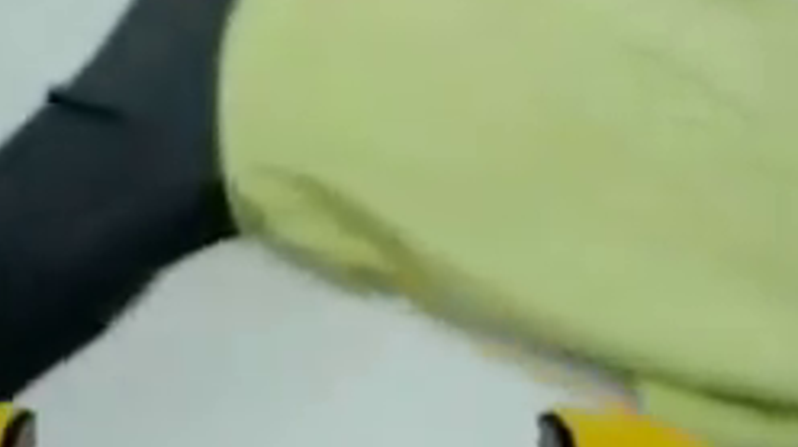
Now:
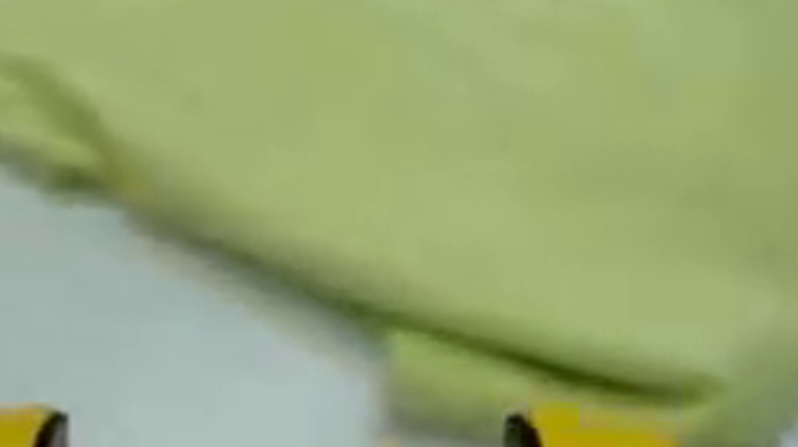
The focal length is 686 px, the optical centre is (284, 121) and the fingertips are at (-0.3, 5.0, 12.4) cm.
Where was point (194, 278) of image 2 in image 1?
[478, 354]
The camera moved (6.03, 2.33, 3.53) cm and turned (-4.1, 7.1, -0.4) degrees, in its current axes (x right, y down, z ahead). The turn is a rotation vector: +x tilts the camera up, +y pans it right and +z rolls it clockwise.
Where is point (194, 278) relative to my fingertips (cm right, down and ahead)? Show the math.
In image 1: (478, 354)
Lens distortion: too large to triangulate
Estimated depth ≈ 19.5 cm
Right of the camera = (x − centre x) × depth / focal length = (194 − 284) × 19.5 / 686 = -2.6 cm
Down from the camera = (y − centre y) × depth / focal length = (278 − 121) × 19.5 / 686 = 4.5 cm
Offset = (right, down, depth) − fingertips = (-2.6, 4.5, 19.5) − (-0.3, 5.0, 12.4) = (-2.3, -0.5, 7.1) cm
Between the fingers? no
